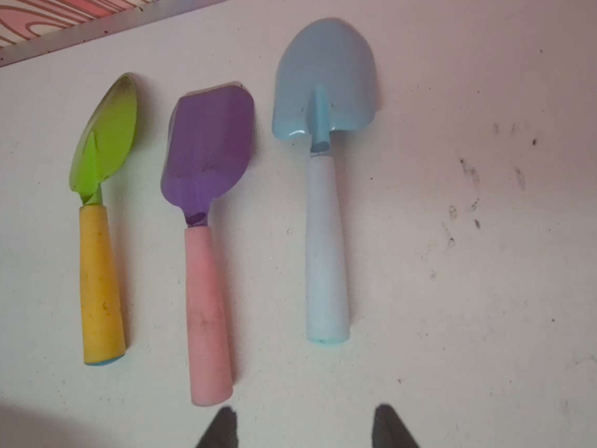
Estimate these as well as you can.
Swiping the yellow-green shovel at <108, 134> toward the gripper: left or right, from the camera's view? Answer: right
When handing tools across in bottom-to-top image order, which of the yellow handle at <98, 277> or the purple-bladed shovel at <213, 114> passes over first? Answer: the yellow handle
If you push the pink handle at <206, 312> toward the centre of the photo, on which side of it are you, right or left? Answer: left
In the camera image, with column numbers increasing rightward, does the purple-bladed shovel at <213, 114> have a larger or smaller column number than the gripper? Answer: smaller
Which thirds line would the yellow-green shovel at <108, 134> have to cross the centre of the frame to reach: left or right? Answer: right
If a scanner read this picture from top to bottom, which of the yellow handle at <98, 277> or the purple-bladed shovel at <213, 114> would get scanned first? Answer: the purple-bladed shovel
